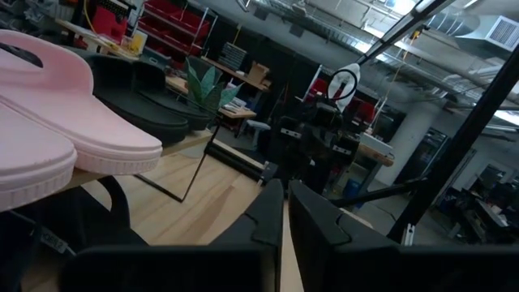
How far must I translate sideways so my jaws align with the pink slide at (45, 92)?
8.4in left.

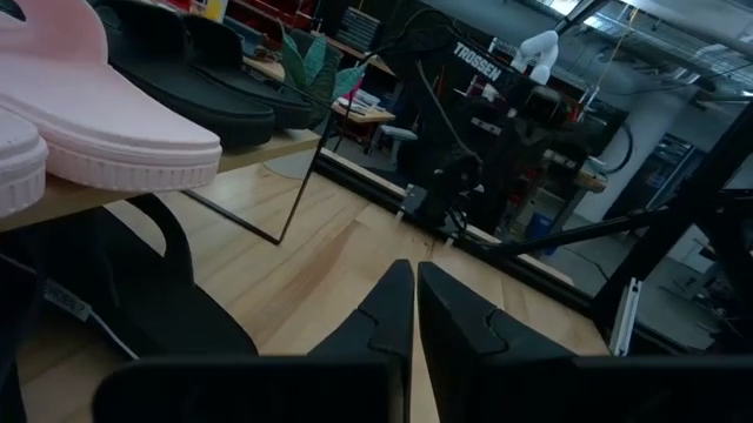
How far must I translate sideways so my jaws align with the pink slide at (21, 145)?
5.0in left.

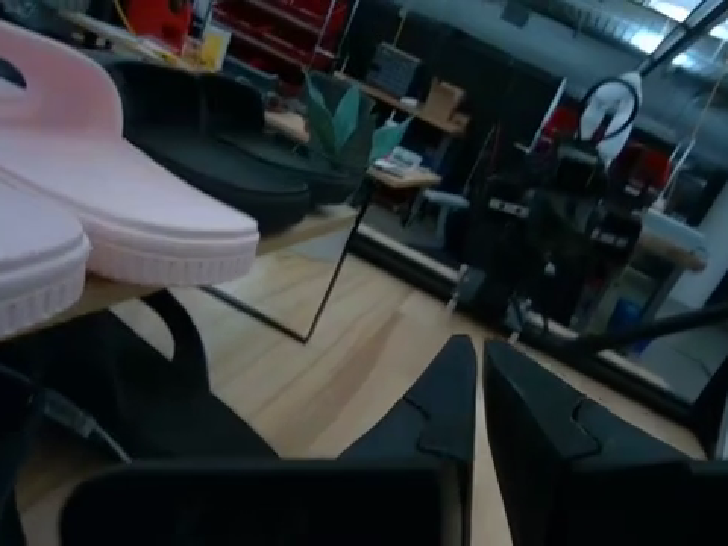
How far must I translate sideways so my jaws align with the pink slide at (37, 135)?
8.0in left.

